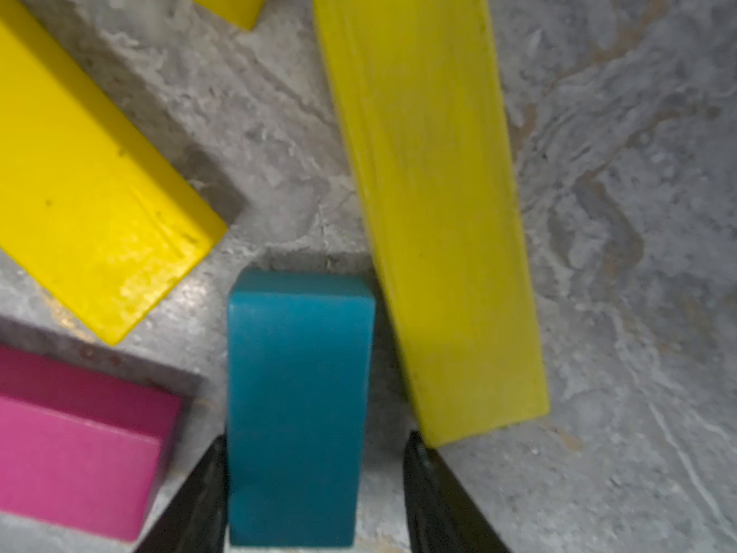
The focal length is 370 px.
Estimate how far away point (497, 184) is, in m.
0.07
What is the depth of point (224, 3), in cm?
6.2
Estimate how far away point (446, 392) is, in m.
0.08
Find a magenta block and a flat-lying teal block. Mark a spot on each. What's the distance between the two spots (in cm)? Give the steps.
Magenta block: at (4, 429), depth: about 7.9 cm
Flat-lying teal block: at (301, 319), depth: about 7.5 cm
Offset in the image plane: about 6.7 cm
Depth offset = 7.9 - 7.5 = 0.4 cm
Total distance = sqrt(offset in the image plane^2 + depth offset^2) = sqrt(6.7^2 + 0.4^2) = 6.7 cm
